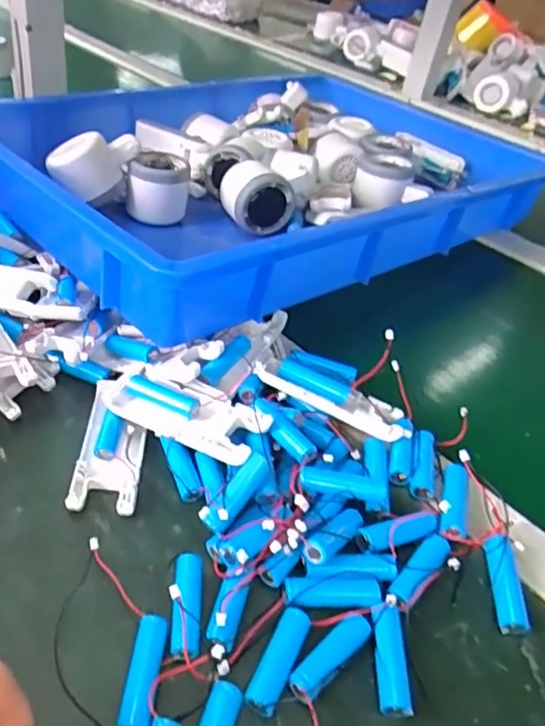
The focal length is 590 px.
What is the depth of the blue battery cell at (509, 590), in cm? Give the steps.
Edge pixels: (495, 534), (517, 635)
True size ≈ 5.6 cm
Apparent size = √((517 - 495)² + (635 - 534)²) = 103 px
Distance from the camera = focal length · true size / apparent size = 590 · 5.6 / 103 = 32.1 cm
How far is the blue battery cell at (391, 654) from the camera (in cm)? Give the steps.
Edge pixels: (384, 604), (397, 714)
True size ≈ 5.4 cm
Apparent size = √((397 - 384)² + (714 - 604)²) = 111 px
Distance from the camera = focal length · true size / apparent size = 590 · 5.4 / 111 = 28.7 cm
